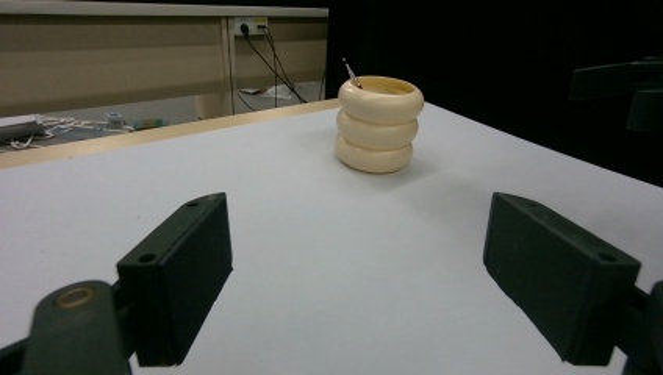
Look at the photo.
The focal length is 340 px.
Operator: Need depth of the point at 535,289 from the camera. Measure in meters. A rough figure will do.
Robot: 0.08 metres
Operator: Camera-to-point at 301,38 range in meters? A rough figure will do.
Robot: 1.76 metres
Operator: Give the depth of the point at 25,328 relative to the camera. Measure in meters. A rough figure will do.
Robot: 0.22 metres
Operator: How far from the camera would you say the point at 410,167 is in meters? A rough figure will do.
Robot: 0.45 metres
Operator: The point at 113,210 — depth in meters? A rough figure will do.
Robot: 0.33 metres
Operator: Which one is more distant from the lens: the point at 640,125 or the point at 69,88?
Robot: the point at 69,88
